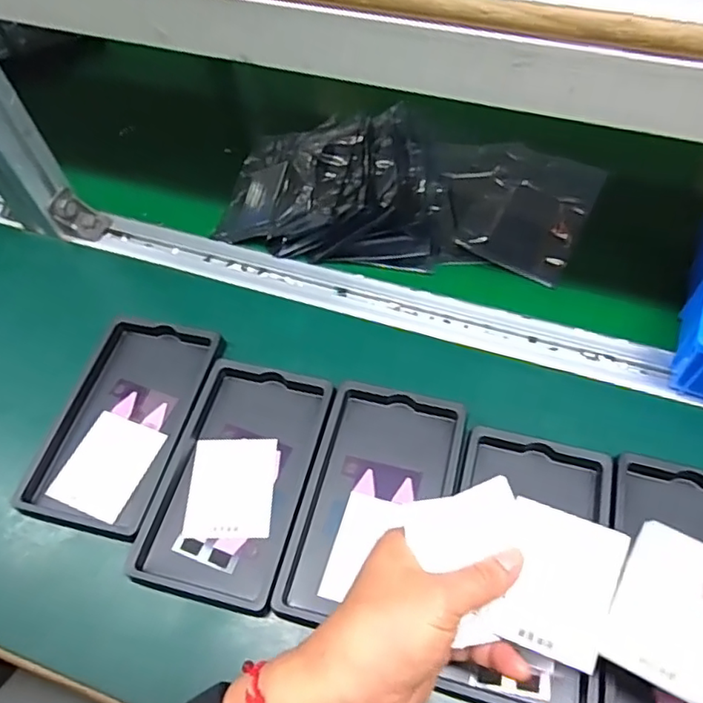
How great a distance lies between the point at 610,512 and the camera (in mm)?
357

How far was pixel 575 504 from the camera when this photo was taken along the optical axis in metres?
0.374

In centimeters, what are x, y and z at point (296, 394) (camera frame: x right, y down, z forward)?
(-3.9, 3.1, 42.0)

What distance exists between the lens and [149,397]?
43.0 cm

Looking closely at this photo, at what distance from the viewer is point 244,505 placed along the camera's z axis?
38.5 centimetres

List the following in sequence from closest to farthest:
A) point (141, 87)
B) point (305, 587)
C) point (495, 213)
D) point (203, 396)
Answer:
1. point (305, 587)
2. point (203, 396)
3. point (495, 213)
4. point (141, 87)

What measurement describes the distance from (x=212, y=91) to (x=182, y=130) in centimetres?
6.3

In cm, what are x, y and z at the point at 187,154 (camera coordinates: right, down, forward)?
(-21.4, -25.9, 77.3)

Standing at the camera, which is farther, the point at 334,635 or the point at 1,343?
the point at 1,343

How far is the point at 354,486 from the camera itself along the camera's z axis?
386 millimetres

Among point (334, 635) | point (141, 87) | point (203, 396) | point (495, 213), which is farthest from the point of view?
point (141, 87)

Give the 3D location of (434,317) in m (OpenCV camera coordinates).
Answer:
(0.067, -0.028, 0.467)

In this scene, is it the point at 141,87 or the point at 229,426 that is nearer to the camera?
the point at 229,426

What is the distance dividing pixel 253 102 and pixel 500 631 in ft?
2.357

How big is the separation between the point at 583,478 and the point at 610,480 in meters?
0.017

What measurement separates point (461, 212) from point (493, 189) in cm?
4.1

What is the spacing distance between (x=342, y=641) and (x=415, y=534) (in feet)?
0.211

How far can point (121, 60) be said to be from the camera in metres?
0.718

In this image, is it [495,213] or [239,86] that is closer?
[495,213]

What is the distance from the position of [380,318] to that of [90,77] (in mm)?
498

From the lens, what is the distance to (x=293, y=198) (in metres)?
0.510

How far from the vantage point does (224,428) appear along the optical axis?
0.422 m

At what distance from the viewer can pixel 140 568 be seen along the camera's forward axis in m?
0.359
